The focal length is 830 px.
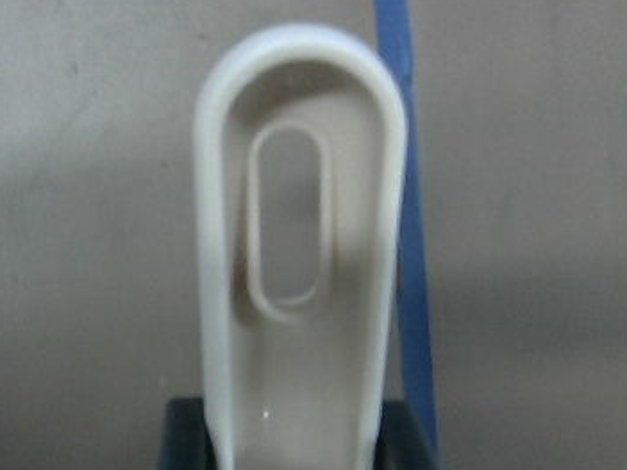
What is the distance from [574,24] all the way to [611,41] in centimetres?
1.3

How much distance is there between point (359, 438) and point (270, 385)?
21mm

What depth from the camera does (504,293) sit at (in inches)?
10.68

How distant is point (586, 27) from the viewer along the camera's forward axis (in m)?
0.27

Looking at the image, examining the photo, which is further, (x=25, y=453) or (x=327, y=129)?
(x=25, y=453)

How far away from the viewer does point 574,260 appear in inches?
10.74

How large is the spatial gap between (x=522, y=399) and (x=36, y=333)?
15.8 centimetres

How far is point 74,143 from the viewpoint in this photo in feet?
0.85

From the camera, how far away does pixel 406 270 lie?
269 millimetres

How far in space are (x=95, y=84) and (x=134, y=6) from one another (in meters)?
0.03

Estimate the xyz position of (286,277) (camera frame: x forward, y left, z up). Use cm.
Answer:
(26.6, 0.9, -1.4)

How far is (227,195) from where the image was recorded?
0.14 metres

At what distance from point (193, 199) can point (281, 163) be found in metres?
0.03

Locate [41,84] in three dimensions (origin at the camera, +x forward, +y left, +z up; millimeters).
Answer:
(256, 86, 48)

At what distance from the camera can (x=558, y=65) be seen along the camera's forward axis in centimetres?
26.9

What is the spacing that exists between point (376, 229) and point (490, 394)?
0.14m

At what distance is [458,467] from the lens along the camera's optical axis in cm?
27.3

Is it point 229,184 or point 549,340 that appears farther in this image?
point 549,340

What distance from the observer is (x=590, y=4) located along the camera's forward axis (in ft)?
0.88

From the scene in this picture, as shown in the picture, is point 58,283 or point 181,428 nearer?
point 181,428

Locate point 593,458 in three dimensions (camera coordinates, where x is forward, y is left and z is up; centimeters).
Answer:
(27.7, -9.0, -7.3)
